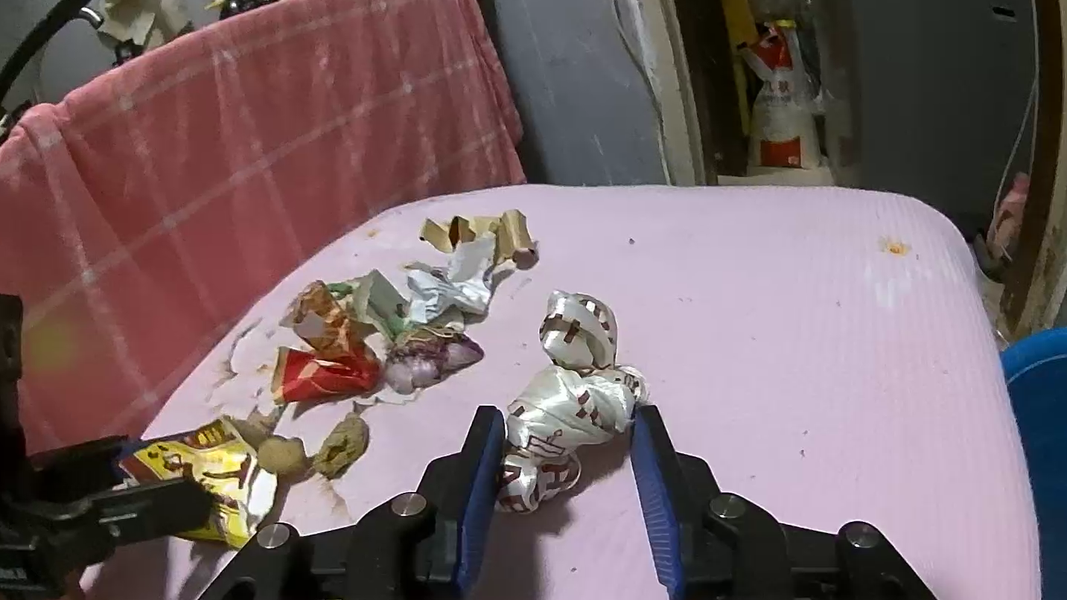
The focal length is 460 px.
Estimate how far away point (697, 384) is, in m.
0.14
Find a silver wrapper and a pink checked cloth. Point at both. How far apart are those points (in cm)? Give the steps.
Silver wrapper: at (579, 400), depth ≈ 11.4 cm
Pink checked cloth: at (281, 128), depth ≈ 34.1 cm
Gap across the image ≈ 31.7 cm
Depth gap = 34.1 - 11.4 = 22.7 cm
Total distance = √(gap across the image² + depth gap²) = √(31.7² + 22.7²) = 39.0 cm
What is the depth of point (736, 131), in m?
1.36
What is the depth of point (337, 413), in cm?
17.0
